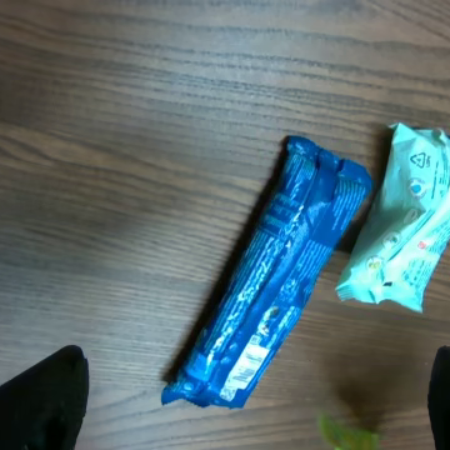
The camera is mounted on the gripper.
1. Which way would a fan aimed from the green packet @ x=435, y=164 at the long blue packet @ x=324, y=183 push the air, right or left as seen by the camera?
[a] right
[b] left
[b]
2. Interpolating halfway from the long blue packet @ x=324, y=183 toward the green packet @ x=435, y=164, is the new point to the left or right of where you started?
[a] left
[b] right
[b]
